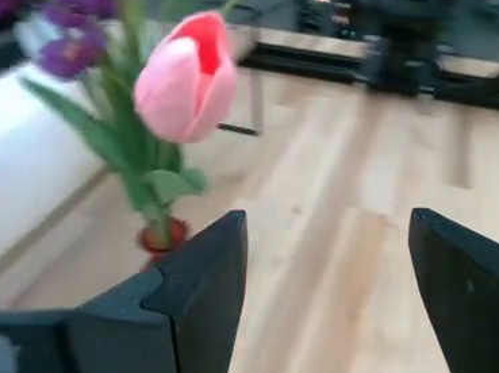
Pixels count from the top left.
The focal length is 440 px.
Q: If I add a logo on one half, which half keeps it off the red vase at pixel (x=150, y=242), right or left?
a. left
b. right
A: b
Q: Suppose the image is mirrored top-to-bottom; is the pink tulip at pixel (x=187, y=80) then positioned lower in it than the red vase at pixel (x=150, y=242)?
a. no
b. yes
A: b
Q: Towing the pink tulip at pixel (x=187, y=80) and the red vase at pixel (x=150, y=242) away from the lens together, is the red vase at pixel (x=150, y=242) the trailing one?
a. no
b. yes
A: a
